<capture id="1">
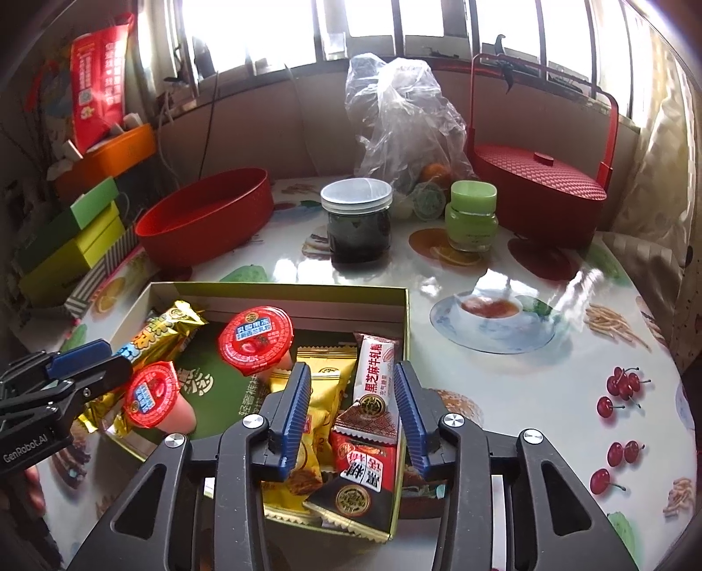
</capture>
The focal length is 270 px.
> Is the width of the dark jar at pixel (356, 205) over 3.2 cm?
yes
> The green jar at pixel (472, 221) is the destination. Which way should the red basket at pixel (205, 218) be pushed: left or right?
right
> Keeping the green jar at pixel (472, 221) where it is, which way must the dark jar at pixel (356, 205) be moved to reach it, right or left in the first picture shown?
right
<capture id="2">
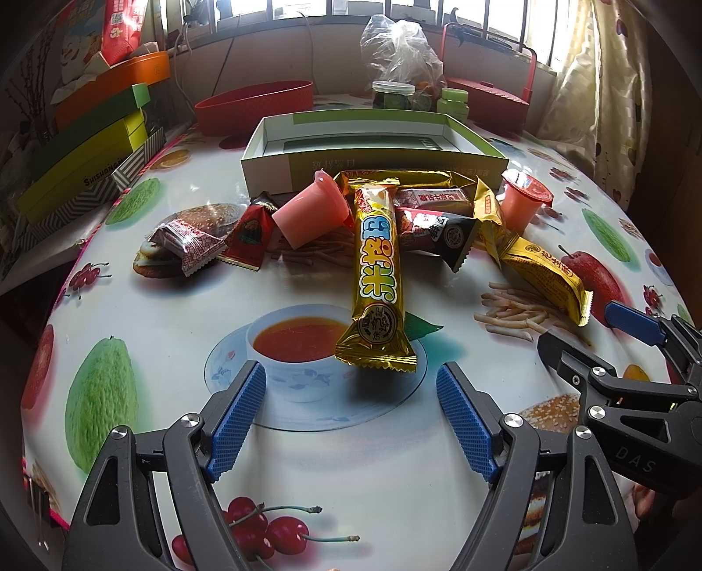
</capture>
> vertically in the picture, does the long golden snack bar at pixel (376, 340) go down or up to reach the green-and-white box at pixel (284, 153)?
up
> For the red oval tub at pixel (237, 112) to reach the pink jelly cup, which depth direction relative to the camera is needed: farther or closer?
closer
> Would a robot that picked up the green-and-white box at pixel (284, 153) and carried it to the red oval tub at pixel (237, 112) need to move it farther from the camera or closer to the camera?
farther
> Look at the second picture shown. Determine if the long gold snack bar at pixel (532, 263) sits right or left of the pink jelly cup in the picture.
right
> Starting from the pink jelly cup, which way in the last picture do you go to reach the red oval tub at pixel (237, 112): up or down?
up
